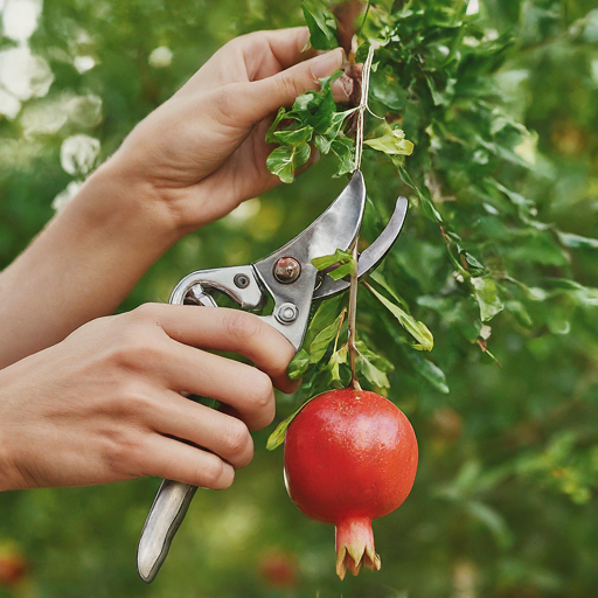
Input: Depth reading at the curved metal blade near (307, 250)? Reply in plain English.
Output: Somewhere near 42.1 cm.
Input: Depth reading at the shears handle near (183, 492)? Reply in plain English.
Output: Somewhere near 40.9 cm.
Input: Depth reading at the metal handle near (167, 496)? Reply in plain English.
Output: Somewhere near 40.7 cm.
Input: Depth reading at the red pomegranate near (350, 468)? Reply in plain English.
Output: Somewhere near 36.9 cm.
Input: Depth reading at the pruning shears? Reply in plain English.
Output: Somewhere near 42.0 cm.
Input: Depth reading at the spot at (423, 261)? Reply in plain English.
Output: Somewhere near 46.8 cm.
